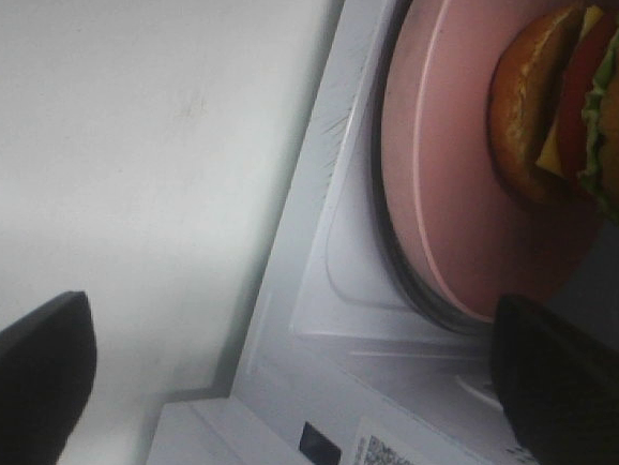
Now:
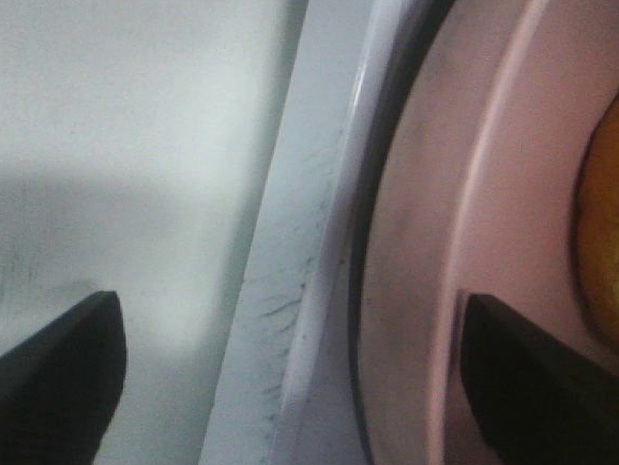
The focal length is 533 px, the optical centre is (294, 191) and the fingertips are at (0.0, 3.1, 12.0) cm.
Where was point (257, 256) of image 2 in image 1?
[320, 103]
